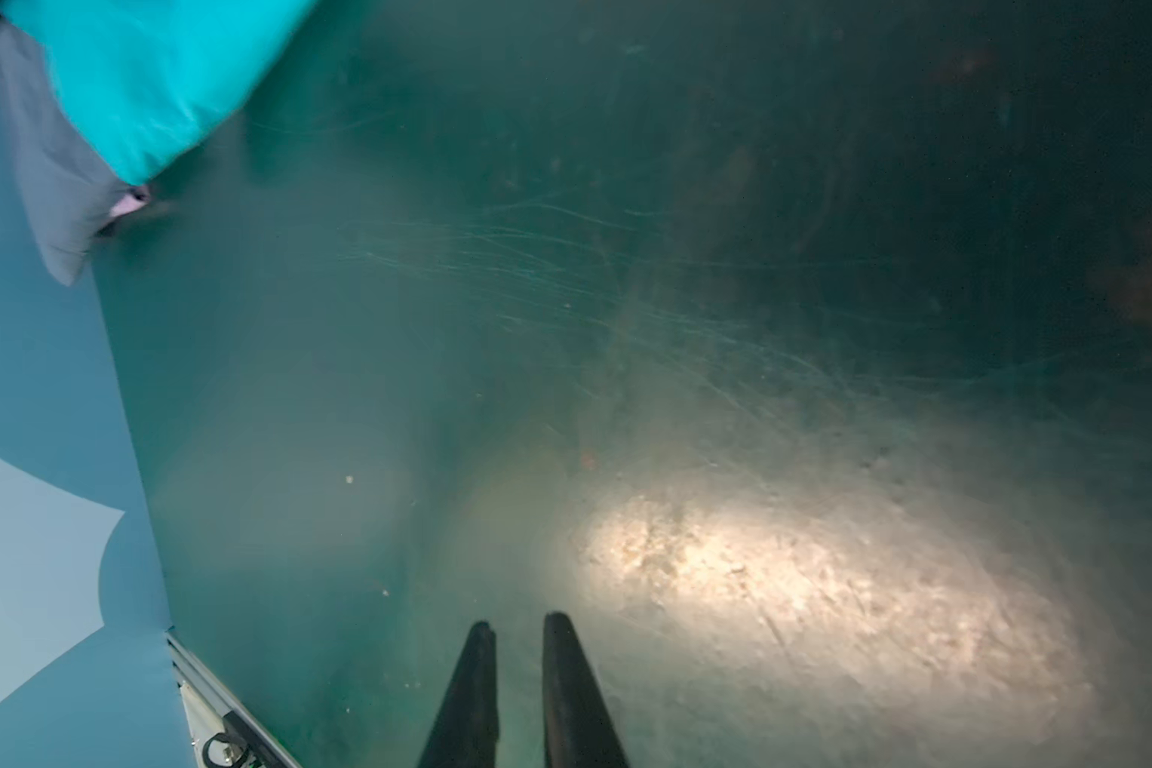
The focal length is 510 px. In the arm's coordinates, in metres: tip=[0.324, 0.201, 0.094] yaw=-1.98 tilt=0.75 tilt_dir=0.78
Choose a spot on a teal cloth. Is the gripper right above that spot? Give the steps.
Teal cloth: pixel (161, 23)
Going straight down, the gripper lands at: (677, 496)
Gap right in the image ~ -0.233 m
Gap up in the image ~ 0.165 m
Image right, in the arm's axes = (cos(yaw), sin(yaw)) = (cos(-1.98), sin(-1.98)) = (-0.398, -0.917)
Image up, in the arm's axes = (-sin(yaw), cos(yaw)) = (0.917, -0.398)
Move = gap right * image right + gap up * image up = -0.233 * (-0.398, -0.917) + 0.165 * (0.917, -0.398) = (0.244, 0.148) m
Target = tip + move = (0.324, 0.201) + (0.244, 0.148) = (0.568, 0.349) m
Length of the move = sqrt(0.244**2 + 0.148**2) = 0.285 m
Lined up (within 0.02 m)? 0.285 >= 0.02, so no
